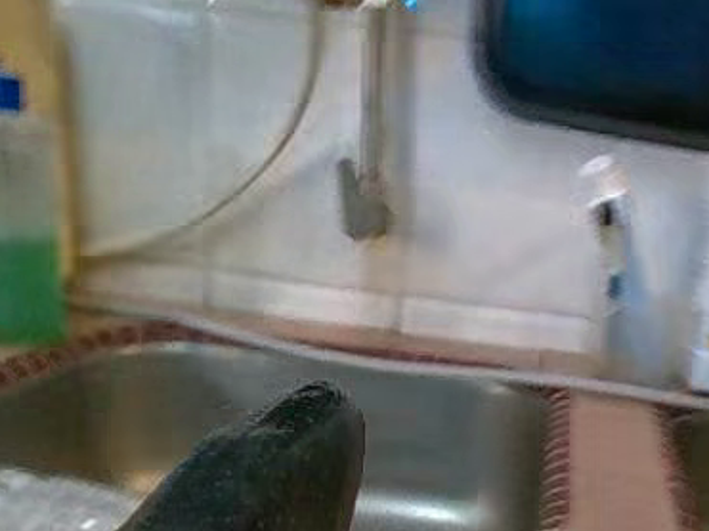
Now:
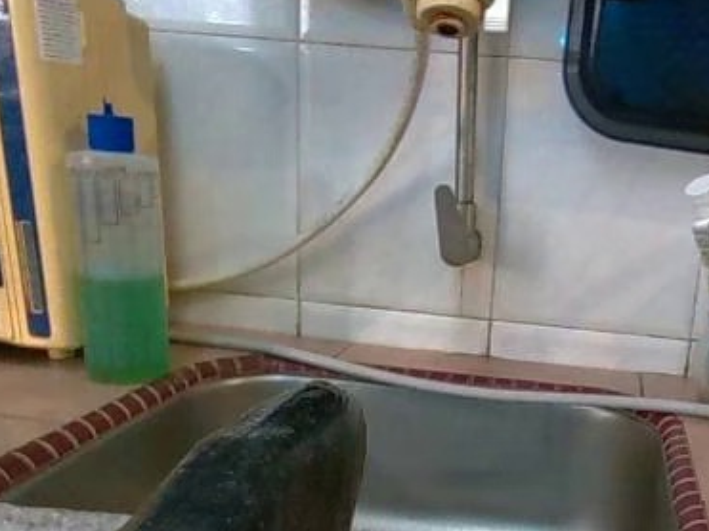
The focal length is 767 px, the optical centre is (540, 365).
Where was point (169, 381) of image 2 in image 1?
[64, 345]
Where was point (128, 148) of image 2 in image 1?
[16, 110]
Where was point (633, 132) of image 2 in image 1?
[537, 113]
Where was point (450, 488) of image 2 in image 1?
hidden
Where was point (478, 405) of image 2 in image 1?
[379, 378]
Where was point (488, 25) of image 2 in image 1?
out of view
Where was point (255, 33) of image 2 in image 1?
out of view
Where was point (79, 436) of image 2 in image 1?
out of view
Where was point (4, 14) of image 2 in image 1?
out of view
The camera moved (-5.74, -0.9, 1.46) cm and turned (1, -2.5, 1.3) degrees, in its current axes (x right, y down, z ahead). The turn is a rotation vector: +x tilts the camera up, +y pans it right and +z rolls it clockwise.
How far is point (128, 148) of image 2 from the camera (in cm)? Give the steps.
Match in image 1: (16, 110)
Lens distortion: small
Without the rotation = (16, 110) rotated by (-1, 2.5, -1.3) degrees = (61, 143)
Parallax in x = 61 - 128 = -67 px
Pixels from centre = 61 - 540 = -479 px
Depth = (focal length · move right - pixels from centre · move ahead) / parallax = (767 · (-5.74) - (-479) · 1.46) / (-67) = (-4402.58 - (-699.34)) / (-67) = -3703.24 / (-67) = 55.3 cm
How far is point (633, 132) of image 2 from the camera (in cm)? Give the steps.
Match in image 1: (537, 113)
Lens distortion: small
Without the rotation = (537, 113) rotated by (-1, 2.5, -1.3) degrees = (565, 127)
Parallax in x = 565 - 633 = -68 px
Pixels from centre = 565 - 540 = 25 px
Depth = (focal length · move right - pixels from centre · move ahead) / parallax = (767 · (-5.74) - 25 · 1.46) / (-68) = (-4402.58 - 36.5) / (-68) = -4439.08 / (-68) = 65.3 cm
